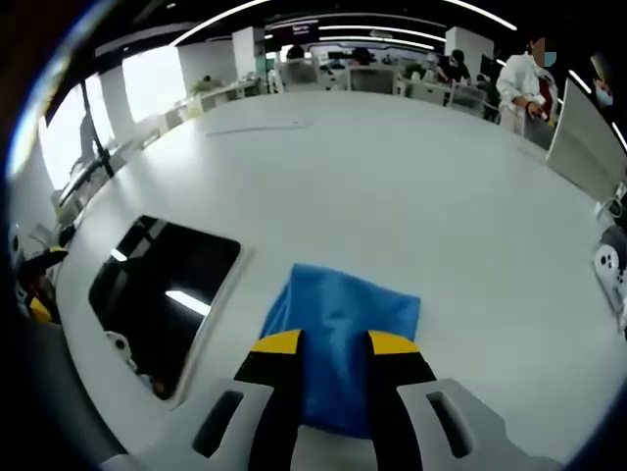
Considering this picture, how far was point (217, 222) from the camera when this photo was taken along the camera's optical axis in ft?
0.68

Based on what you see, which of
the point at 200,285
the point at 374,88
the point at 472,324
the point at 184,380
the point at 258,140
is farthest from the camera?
the point at 374,88

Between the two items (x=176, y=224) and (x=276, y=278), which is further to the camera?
(x=176, y=224)

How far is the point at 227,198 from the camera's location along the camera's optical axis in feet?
0.77

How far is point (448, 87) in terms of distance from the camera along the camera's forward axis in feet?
5.58

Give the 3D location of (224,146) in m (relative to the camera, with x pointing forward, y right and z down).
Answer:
(0.361, -0.207, -0.195)

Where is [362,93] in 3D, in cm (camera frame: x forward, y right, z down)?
(74.2, 17.0, -65.4)

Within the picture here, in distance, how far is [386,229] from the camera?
0.19 metres

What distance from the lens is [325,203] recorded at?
0.22m

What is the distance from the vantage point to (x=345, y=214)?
204 mm

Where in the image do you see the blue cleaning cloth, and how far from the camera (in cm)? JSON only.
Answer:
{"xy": [345, 323], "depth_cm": 10.7}

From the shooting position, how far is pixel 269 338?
0.307 feet

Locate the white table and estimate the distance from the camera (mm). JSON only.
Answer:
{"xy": [411, 186], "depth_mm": 235}

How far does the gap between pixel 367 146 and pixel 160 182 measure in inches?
15.59

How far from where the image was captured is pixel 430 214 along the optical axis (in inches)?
7.92

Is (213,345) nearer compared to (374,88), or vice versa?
(213,345)

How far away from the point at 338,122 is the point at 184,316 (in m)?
0.46

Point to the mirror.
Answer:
[161, 293]

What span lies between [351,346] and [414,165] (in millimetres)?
270

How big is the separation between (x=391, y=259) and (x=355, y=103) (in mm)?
618
